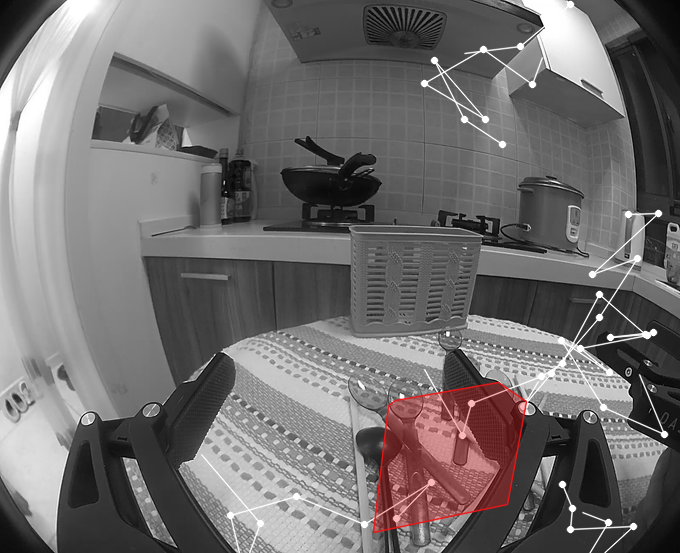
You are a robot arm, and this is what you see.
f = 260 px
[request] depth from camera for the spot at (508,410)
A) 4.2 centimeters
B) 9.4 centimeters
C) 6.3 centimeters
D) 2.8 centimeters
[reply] C
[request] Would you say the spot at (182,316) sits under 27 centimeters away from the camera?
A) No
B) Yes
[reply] A
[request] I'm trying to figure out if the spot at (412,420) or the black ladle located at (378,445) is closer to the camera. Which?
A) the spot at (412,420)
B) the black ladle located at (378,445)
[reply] B
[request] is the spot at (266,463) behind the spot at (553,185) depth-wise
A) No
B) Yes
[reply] A
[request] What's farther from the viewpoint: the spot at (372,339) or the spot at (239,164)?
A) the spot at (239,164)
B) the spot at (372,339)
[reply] A
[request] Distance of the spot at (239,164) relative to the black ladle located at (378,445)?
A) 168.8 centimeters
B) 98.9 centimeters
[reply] B
